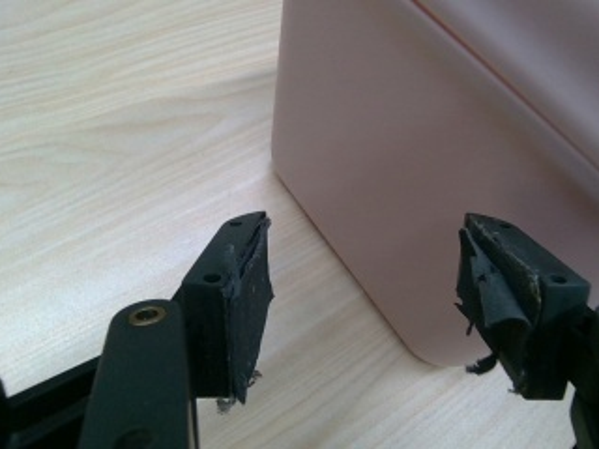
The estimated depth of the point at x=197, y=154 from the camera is 223 mm.
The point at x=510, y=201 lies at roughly 88 mm from the camera.
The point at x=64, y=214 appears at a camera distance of 196 mm.
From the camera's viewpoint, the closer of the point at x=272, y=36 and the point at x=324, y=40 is the point at x=324, y=40.
